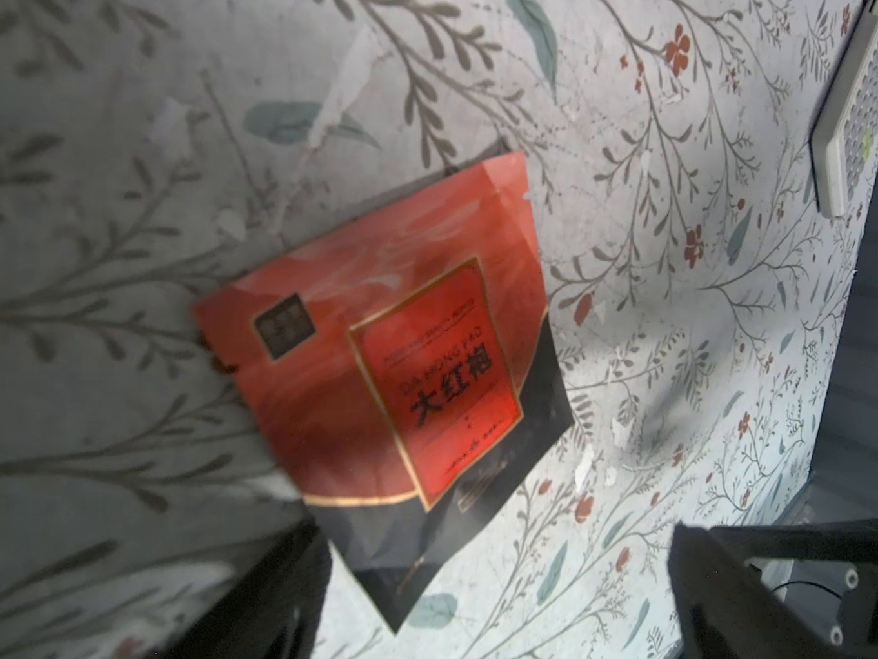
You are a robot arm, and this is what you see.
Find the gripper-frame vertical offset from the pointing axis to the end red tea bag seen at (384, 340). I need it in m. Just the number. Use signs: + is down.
-0.04
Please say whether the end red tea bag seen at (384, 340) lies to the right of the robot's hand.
No
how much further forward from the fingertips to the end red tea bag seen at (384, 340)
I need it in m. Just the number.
0.02
